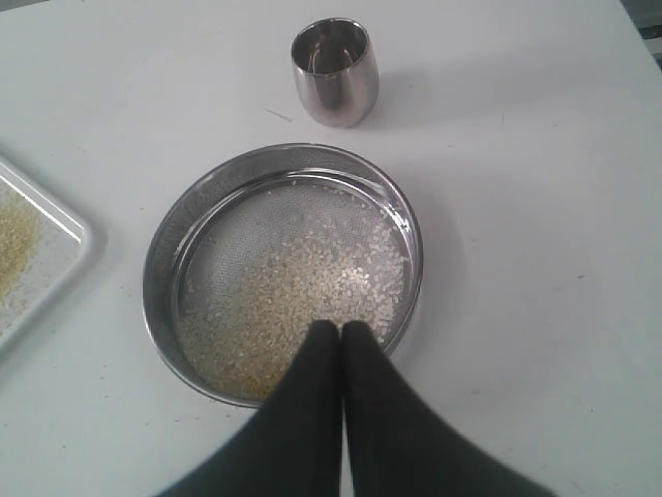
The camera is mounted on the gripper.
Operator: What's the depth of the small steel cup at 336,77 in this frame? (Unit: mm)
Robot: The small steel cup at 336,77 is at a depth of 416 mm.
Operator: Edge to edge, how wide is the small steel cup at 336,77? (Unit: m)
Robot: The estimated width of the small steel cup at 336,77 is 0.070 m.
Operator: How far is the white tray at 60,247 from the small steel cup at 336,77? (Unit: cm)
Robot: From the white tray at 60,247 to the small steel cup at 336,77 it is 28.7 cm.
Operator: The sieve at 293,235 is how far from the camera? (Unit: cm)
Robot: Looking through the camera, the sieve at 293,235 is about 42.9 cm away.
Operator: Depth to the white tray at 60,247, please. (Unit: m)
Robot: The white tray at 60,247 lies at roughly 0.460 m from the camera.
